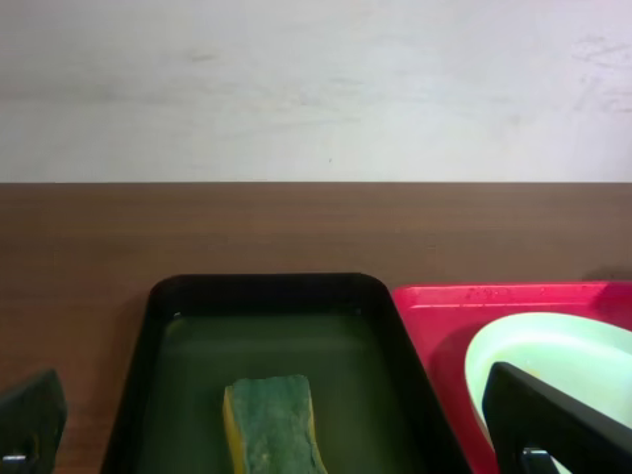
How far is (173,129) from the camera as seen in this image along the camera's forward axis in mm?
565

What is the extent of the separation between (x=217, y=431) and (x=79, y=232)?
31.5 centimetres

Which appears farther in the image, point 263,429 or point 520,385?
point 263,429

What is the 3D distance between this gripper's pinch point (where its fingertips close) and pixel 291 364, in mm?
235

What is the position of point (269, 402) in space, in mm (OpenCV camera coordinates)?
(-29, 101, 259)

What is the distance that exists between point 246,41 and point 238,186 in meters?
0.19

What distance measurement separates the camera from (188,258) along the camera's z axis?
0.44m

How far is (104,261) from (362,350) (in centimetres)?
27.3

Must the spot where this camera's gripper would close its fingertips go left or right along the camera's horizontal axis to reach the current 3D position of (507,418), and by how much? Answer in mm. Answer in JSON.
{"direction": "right", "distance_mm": 49}

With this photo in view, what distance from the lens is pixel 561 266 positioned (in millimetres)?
486

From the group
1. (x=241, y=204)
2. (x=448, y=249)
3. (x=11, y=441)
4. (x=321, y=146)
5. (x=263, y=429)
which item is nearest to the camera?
(x=11, y=441)

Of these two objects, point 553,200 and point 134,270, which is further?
point 553,200

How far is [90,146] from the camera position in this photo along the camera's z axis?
556mm

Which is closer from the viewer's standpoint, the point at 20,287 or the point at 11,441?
the point at 11,441

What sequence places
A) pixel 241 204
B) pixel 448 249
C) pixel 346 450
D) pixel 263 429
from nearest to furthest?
1. pixel 263 429
2. pixel 346 450
3. pixel 448 249
4. pixel 241 204

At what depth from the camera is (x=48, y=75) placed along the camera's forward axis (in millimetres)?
503

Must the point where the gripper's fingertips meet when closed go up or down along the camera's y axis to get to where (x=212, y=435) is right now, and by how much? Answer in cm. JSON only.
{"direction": "down", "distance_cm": 9.1}

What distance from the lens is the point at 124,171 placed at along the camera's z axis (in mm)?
581

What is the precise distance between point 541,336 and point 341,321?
16.2 centimetres

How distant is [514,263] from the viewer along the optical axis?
48.3 centimetres

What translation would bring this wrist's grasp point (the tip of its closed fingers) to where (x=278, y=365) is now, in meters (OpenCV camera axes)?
(-0.019, 0.062, 0.224)

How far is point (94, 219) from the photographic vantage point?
1.621 feet

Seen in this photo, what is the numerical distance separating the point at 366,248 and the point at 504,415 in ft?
1.30

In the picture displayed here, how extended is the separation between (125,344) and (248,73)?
373 millimetres

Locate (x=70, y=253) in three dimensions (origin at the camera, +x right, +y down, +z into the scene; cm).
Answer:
(-25.8, 1.7, 42.6)

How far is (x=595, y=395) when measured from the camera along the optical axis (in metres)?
0.32

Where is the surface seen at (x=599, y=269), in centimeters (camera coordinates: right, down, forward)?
(30.6, 3.5, 49.0)
